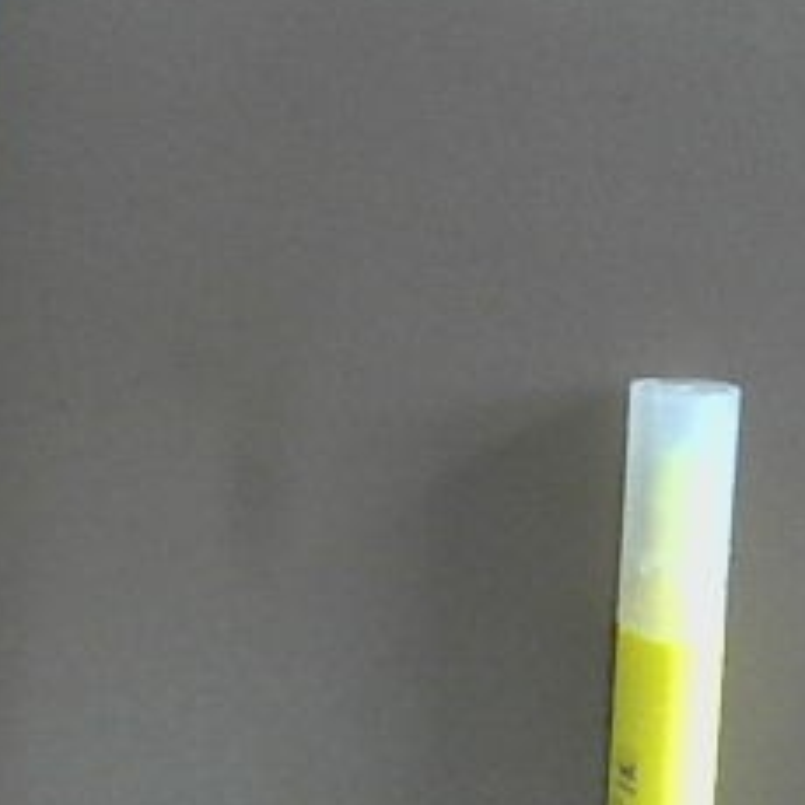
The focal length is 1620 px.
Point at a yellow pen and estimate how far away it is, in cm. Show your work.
Position in the image: (680, 467)
Edge pixels: (611, 793), (713, 799)
Size in pixels = √((713 - 611)² + (799 - 793)²) = 102 px
Physical size ≈ 1.5 cm
Depth = focal length · physical size / size in pixels = 1620 · 1.5 / 102 = 23.8 cm
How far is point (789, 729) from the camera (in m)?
0.244
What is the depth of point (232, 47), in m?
0.227
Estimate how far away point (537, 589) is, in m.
0.240
